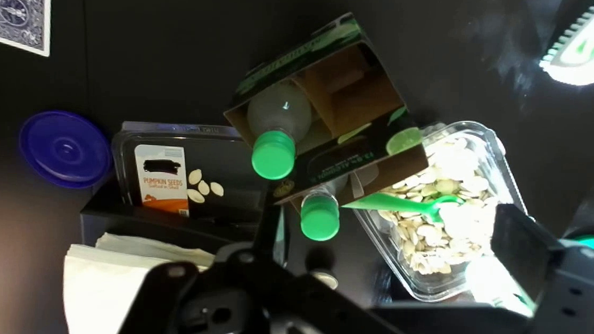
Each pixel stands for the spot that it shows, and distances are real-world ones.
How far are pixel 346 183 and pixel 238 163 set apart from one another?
151 millimetres

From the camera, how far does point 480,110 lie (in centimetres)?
38.3

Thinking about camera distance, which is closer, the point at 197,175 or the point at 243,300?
the point at 243,300

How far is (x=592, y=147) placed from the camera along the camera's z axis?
397 mm

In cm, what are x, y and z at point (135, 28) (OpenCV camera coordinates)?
(-14.5, -12.4, 36.1)

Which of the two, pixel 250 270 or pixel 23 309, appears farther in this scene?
pixel 23 309

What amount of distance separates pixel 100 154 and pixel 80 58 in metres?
0.098

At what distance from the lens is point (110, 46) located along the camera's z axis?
1.211ft

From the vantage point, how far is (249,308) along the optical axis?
114mm

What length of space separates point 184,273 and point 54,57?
14.08 inches

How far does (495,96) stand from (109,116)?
384mm

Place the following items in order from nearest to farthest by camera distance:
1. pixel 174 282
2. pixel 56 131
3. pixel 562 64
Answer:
pixel 174 282, pixel 562 64, pixel 56 131

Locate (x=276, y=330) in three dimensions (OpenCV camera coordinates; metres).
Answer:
(-0.005, 0.041, 0.097)

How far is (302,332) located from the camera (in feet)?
0.290

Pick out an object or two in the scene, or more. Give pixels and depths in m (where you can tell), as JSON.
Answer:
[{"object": "blue disc", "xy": [64, 148], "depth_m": 0.418}, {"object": "green spoon", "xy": [394, 202], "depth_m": 0.358}, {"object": "box", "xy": [297, 60], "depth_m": 0.289}, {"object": "glass bottle", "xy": [280, 112]}]

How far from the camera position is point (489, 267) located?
407mm

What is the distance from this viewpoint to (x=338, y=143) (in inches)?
10.58

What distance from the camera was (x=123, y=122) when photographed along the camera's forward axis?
1.311 feet
